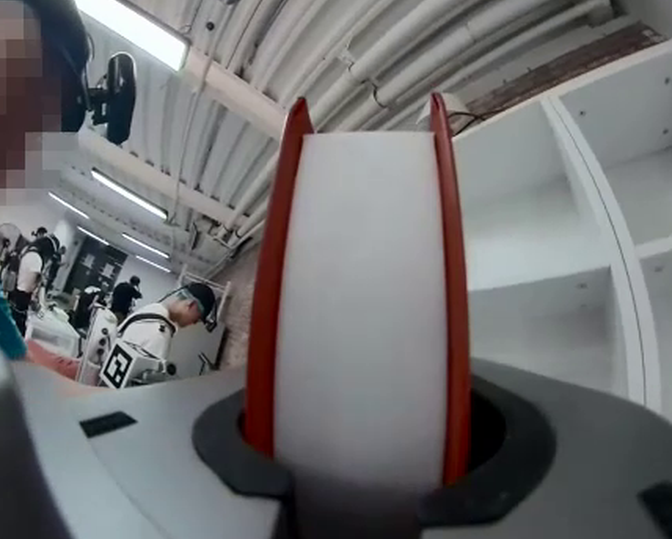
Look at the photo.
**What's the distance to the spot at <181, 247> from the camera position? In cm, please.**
The camera is 431 cm from the spot at <181, 247>.

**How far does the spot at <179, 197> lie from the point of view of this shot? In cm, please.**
Estimated at 273 cm.

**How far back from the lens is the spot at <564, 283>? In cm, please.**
21 cm, roughly.

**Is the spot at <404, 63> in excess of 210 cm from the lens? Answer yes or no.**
No.

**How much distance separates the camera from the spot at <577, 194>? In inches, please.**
11 in from the camera.

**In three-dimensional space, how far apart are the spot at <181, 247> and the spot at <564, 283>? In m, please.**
Roughly 5.27 m.

